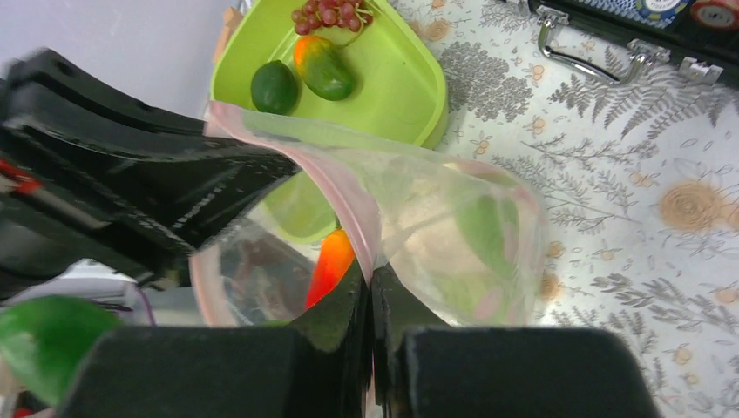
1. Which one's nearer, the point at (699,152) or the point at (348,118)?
The point at (699,152).
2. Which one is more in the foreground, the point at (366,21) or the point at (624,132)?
The point at (624,132).
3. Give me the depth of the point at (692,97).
0.333 m.
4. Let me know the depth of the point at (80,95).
0.152 m.
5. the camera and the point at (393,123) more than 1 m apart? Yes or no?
No.
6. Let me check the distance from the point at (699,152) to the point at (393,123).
0.313 m.
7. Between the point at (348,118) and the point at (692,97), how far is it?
0.377 m.
